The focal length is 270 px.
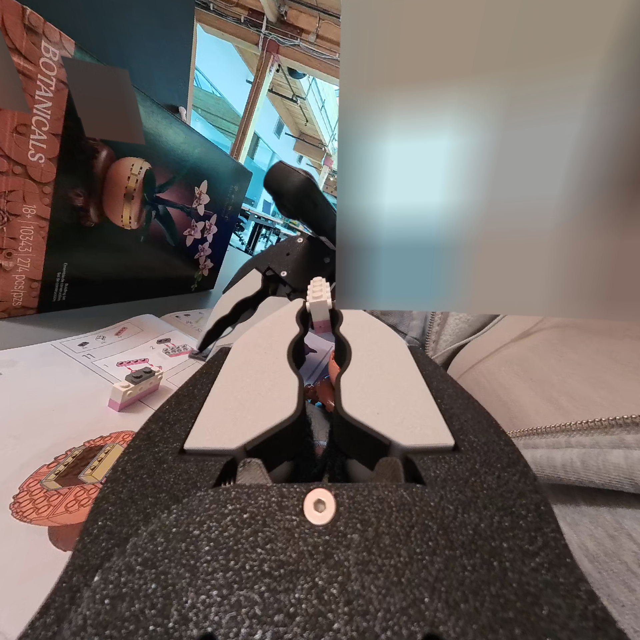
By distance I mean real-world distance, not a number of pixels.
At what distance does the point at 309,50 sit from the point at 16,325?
515.9 cm

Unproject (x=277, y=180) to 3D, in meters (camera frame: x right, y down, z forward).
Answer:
(-0.029, -0.097, 0.187)

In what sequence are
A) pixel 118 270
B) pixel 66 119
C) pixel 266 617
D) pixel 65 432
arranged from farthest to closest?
pixel 118 270, pixel 66 119, pixel 65 432, pixel 266 617

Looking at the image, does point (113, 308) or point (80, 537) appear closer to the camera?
point (80, 537)

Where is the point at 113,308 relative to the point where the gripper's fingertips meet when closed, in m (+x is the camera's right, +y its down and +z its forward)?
(-0.208, -0.003, 0.126)

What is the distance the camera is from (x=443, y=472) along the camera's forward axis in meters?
0.058

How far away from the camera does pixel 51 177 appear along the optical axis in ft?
0.605

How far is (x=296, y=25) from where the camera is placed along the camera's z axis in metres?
3.767

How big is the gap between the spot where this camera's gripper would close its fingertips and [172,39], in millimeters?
468

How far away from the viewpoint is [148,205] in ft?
0.850

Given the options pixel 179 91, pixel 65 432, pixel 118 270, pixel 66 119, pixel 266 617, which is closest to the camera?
pixel 266 617

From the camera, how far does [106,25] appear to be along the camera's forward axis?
0.926ft

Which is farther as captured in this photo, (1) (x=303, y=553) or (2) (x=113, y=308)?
(2) (x=113, y=308)

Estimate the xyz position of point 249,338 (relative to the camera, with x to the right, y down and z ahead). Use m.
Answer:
(-0.026, 0.007, 0.099)

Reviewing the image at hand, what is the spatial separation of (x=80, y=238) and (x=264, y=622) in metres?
0.282

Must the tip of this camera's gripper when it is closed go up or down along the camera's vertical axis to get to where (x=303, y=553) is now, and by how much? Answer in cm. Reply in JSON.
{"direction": "down", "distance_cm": 4.7}

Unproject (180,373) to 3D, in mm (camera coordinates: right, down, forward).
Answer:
(-113, 43, 218)

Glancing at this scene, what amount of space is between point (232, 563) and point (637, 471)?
16.2 cm

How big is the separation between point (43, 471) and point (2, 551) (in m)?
0.033

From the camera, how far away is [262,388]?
7.9cm

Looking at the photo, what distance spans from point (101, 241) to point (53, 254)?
0.037 meters

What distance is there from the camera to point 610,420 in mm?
127

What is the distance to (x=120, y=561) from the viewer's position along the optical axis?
0.044 m

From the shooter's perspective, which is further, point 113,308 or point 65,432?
point 113,308

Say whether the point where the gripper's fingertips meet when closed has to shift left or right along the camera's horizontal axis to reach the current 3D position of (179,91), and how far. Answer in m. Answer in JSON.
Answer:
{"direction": "left", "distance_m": 0.204}

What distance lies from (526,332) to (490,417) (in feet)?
0.645

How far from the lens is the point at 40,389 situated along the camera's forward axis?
0.159 m
